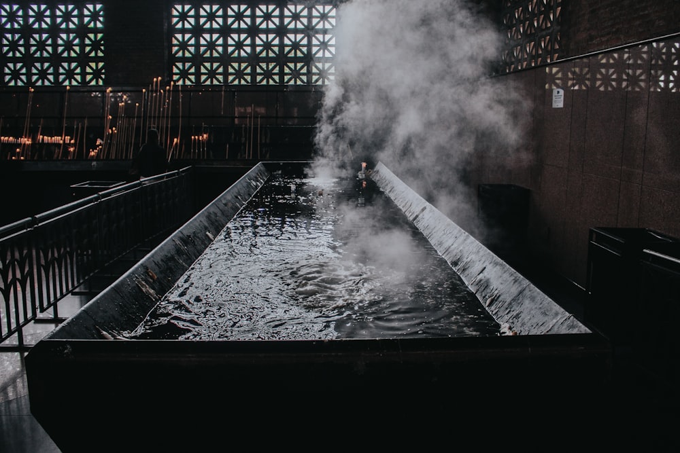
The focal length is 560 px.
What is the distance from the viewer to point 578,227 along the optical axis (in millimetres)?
5879

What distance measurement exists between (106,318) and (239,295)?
746 millimetres

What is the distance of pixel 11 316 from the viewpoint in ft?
13.6

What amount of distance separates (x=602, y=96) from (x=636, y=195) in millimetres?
1121

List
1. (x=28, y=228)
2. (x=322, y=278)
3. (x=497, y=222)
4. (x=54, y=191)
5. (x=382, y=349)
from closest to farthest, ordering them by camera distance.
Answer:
1. (x=382, y=349)
2. (x=322, y=278)
3. (x=28, y=228)
4. (x=497, y=222)
5. (x=54, y=191)

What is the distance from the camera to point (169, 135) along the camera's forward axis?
38.6 feet

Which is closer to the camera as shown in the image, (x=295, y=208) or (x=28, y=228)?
(x=28, y=228)

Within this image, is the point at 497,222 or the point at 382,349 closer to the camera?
the point at 382,349

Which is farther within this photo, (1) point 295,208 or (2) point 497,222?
(2) point 497,222

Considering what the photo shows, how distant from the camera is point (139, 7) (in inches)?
559

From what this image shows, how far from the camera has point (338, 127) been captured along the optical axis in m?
12.9

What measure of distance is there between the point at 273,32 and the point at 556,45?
9.24m

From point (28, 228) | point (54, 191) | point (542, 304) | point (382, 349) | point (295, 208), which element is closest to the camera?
point (382, 349)

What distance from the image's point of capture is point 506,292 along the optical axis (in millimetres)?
2756

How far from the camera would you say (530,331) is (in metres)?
2.36

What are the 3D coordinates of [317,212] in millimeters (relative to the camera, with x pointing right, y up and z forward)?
(-225, 138, 5680)

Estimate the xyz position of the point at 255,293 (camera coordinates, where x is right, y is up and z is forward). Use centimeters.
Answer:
(-45, -35, 296)

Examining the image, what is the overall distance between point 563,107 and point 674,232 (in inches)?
93.9

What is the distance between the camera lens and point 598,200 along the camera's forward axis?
5.41 meters

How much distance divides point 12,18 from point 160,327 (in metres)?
15.3

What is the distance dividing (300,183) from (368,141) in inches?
149

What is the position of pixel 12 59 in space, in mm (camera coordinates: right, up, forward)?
(-8454, 4319, 14422)

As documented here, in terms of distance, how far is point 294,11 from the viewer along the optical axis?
14398mm
